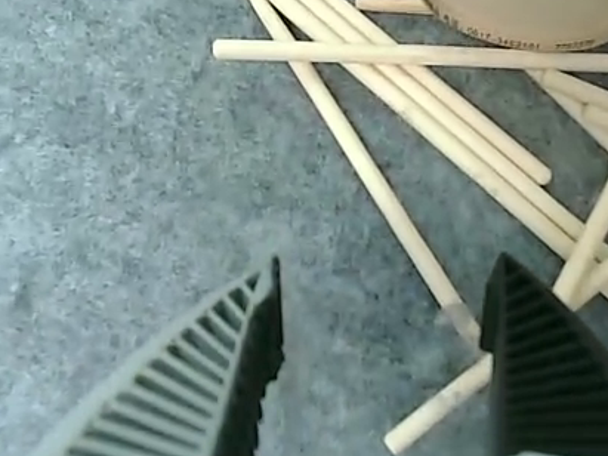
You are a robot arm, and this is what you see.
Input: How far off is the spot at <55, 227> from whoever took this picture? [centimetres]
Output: about 17.3 centimetres
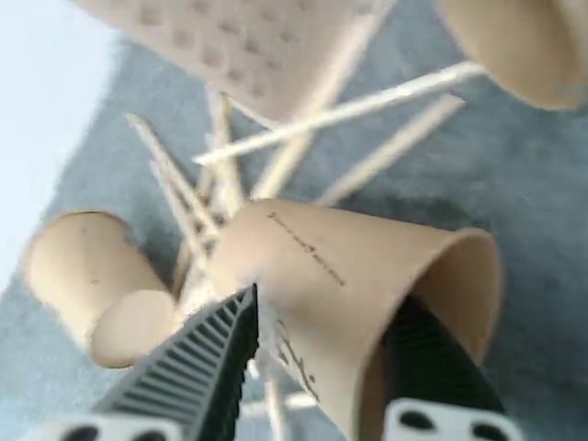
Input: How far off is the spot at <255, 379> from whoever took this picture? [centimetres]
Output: about 18.4 centimetres
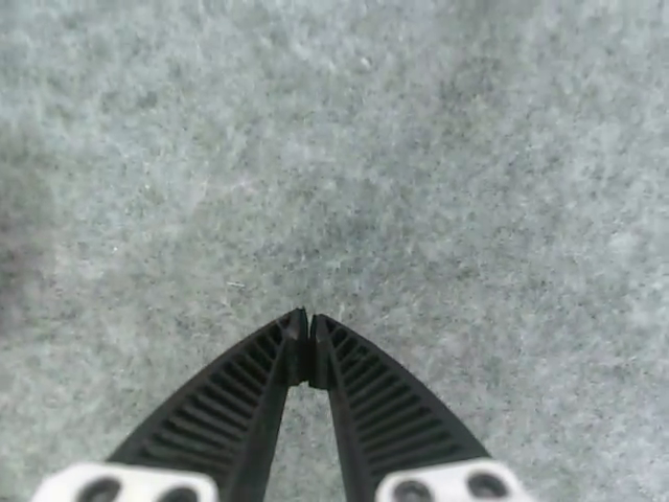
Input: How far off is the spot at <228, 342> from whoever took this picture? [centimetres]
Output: about 14.1 centimetres
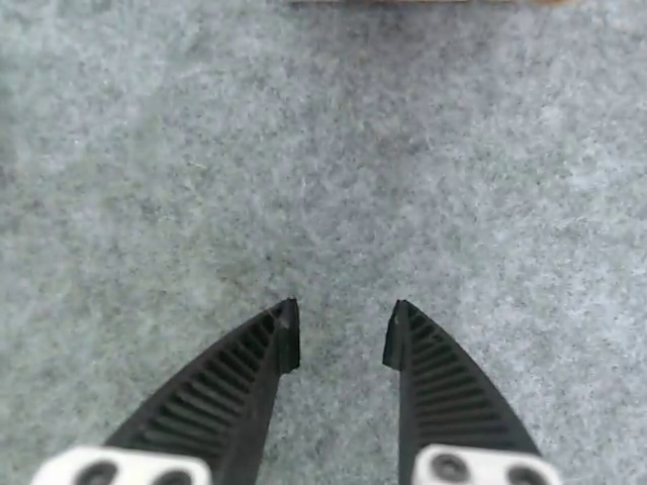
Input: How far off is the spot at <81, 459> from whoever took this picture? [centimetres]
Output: about 7.0 centimetres
